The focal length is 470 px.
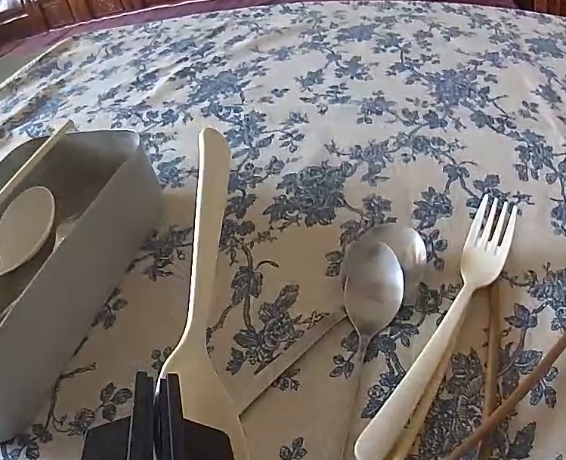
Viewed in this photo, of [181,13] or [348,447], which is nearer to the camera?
[348,447]

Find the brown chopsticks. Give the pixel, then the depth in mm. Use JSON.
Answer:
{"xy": [542, 370], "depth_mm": 178}

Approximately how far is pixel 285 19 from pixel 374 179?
0.391 m

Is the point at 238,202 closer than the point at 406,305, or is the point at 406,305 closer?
the point at 406,305

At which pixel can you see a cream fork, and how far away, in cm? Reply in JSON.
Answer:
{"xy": [453, 309], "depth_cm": 21.1}

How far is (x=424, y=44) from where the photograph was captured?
1.539 ft

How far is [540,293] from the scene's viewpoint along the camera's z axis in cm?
21.8

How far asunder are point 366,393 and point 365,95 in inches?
10.70

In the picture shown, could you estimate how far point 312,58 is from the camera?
1.541ft

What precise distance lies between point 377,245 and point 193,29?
0.507 meters

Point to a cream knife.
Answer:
[204, 279]

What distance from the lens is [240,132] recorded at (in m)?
0.371

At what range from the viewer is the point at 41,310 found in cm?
19.7

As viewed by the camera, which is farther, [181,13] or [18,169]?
[181,13]

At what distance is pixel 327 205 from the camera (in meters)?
0.289

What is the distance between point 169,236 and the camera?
0.938 feet

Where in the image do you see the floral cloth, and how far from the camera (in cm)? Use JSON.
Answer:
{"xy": [423, 105], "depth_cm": 36.6}

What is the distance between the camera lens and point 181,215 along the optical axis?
301mm

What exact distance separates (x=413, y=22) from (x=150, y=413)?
0.559m

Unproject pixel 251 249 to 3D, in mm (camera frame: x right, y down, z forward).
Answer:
(-18, 11, 268)

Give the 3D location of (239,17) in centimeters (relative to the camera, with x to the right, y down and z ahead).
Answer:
(-4.7, -30.7, 62.5)
